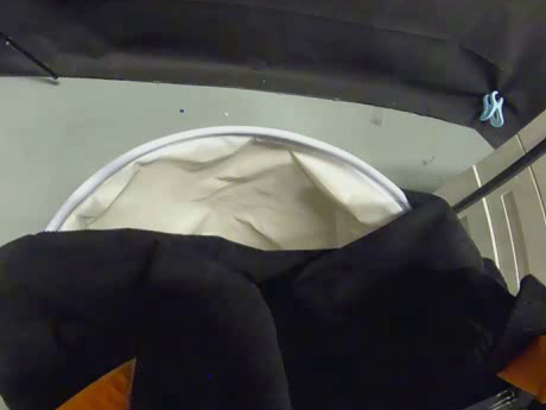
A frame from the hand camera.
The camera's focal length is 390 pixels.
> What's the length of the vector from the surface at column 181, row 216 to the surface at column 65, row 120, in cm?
61.9 cm
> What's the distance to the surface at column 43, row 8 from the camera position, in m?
0.667 m
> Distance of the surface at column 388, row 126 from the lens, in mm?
1277 mm
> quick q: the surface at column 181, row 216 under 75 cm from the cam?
yes
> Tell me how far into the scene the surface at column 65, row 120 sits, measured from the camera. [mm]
841 mm
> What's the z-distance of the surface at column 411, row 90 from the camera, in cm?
116.3 cm
